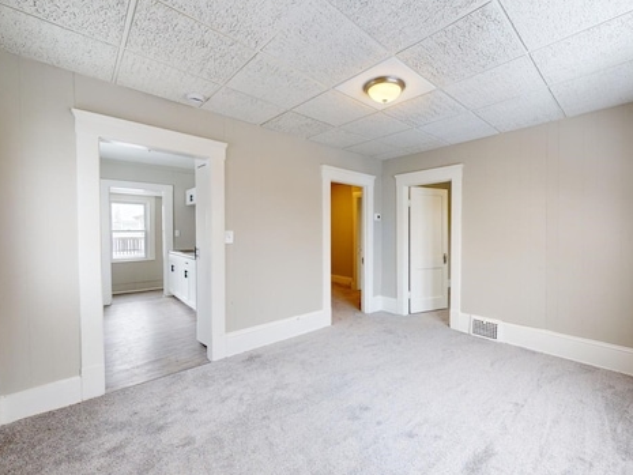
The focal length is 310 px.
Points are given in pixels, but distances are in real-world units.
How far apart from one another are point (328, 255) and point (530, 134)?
2805 millimetres

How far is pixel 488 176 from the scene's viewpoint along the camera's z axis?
355cm

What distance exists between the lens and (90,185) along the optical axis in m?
2.59

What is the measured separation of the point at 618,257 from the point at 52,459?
14.6 ft

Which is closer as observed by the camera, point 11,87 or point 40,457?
point 40,457

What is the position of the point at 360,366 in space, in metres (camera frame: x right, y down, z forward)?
(0.44, 1.23, 2.93)

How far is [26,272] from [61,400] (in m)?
0.96

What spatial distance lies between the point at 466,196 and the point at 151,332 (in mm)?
4361

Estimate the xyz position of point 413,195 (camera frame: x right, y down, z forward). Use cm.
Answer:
(155, -66, 468)

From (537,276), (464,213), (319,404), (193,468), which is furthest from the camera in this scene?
(464,213)

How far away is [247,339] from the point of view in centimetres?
348

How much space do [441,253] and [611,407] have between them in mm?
3070

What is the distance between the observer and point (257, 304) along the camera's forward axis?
11.8 feet

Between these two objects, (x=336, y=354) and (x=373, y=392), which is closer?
(x=373, y=392)

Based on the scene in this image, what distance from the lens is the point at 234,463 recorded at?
1816 millimetres

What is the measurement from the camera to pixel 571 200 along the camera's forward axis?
2853mm

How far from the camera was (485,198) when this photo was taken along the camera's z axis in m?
3.59

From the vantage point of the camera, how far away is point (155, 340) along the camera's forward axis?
391 cm

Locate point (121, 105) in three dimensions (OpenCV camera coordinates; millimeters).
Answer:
(-1543, -1076, 2739)

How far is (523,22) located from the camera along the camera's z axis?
1616 millimetres

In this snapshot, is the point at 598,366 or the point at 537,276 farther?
the point at 537,276

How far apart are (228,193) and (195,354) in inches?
67.3

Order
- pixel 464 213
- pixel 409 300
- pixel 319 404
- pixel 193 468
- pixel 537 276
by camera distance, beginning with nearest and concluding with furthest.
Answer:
pixel 193 468 → pixel 319 404 → pixel 537 276 → pixel 464 213 → pixel 409 300
